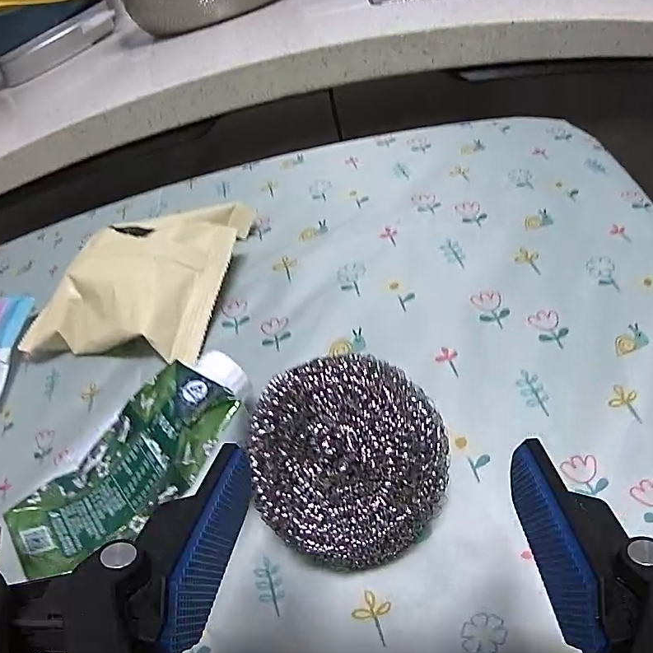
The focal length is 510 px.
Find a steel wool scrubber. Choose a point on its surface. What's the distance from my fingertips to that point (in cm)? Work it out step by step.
Where the fingertips would meet: at (384, 467), depth ≈ 12.9 cm
Steel wool scrubber: at (349, 460), depth ≈ 16.3 cm
Forward = object depth - fingertip depth = 16.3 - 12.9 = 3.4 cm
Right of the fingertips ≈ -1.1 cm
Down from the fingertips ≈ 0.7 cm
Total distance = √(forward² + right² + down²) = √(3.4² + (-1.1)² + 0.7²) = 3.6 cm
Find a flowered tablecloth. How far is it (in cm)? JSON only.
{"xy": [585, 300], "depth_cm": 24.2}
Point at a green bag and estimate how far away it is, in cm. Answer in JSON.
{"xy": [129, 472], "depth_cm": 18.4}
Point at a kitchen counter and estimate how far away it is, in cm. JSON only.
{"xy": [295, 53], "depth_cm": 37.5}
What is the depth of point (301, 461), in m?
0.166
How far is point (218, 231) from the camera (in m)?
0.283
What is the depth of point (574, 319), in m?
0.235
